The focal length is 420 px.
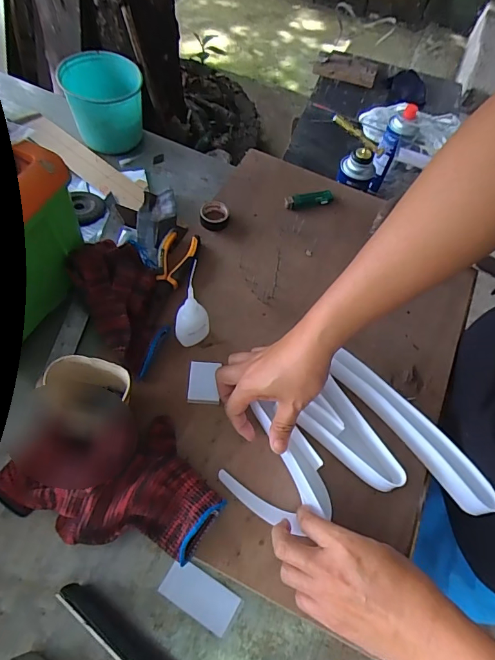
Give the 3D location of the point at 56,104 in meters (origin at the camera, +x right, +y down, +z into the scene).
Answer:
(-0.346, -0.408, 0.754)

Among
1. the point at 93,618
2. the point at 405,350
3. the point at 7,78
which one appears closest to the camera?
the point at 93,618

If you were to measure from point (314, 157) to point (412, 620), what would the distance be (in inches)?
37.46

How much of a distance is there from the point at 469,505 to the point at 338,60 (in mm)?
1213

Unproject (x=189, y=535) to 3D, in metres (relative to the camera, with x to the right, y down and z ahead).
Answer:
(-0.057, 0.201, 0.408)

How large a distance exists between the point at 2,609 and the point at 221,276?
44.7 centimetres

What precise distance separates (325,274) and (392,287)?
25.3 centimetres

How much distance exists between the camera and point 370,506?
46.4 cm

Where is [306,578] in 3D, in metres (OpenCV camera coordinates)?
(0.052, 0.220, 0.369)

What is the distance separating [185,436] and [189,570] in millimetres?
137

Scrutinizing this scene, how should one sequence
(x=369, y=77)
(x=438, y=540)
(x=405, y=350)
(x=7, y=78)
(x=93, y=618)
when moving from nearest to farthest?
(x=93, y=618) → (x=438, y=540) → (x=405, y=350) → (x=7, y=78) → (x=369, y=77)

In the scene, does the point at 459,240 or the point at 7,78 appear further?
the point at 7,78

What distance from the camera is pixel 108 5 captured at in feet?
4.046

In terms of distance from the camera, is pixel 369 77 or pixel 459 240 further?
pixel 369 77

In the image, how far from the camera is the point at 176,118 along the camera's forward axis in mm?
1562

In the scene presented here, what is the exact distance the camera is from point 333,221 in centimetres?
66.0

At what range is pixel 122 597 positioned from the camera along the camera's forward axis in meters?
0.421

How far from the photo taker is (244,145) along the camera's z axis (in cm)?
168.7

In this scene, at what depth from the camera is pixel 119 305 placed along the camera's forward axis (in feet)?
1.677

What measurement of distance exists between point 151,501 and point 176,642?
133 millimetres

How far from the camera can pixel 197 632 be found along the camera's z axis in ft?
1.337

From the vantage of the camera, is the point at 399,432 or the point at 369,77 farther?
the point at 369,77

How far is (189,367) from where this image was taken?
1.720 feet
